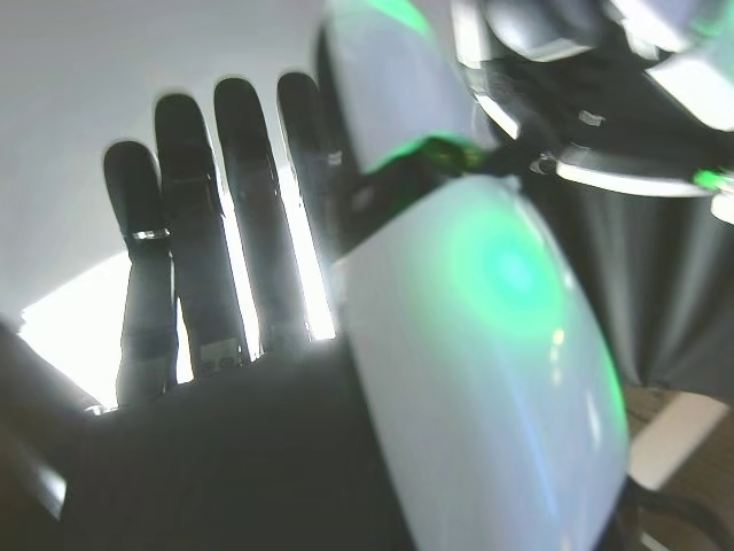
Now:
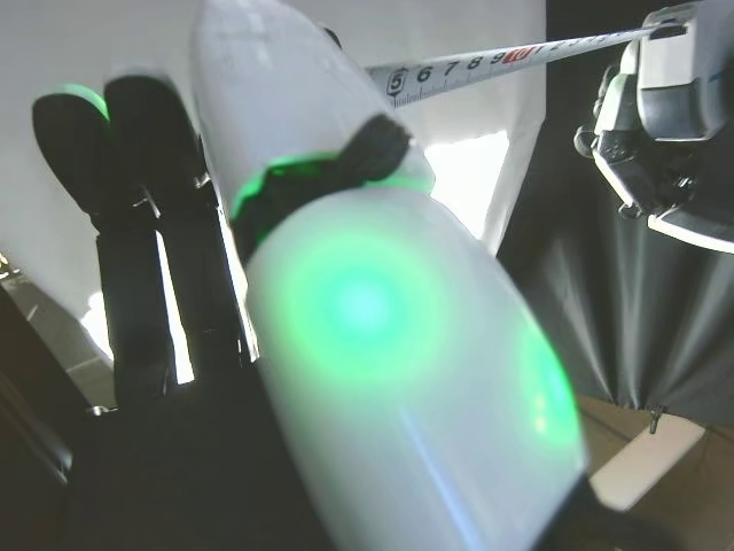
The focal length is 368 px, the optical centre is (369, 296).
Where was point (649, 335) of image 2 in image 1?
[640, 309]
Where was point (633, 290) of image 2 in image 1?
[617, 263]
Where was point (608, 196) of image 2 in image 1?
hidden
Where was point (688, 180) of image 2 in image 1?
[589, 118]
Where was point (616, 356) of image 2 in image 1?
[609, 334]
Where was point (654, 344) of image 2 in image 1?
[646, 318]
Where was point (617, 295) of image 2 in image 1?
[601, 270]
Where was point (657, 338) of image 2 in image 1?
[648, 310]
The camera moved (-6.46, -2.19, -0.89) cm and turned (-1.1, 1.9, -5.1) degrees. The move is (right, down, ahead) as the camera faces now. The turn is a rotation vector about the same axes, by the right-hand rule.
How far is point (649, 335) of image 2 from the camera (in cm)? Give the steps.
Same point in image 1: (640, 309)
Lens distortion: too large to triangulate
Estimated depth ≈ 68.5 cm
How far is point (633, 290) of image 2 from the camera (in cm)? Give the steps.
Same point in image 1: (617, 263)
Lens distortion: too large to triangulate
Estimated depth ≈ 66.1 cm
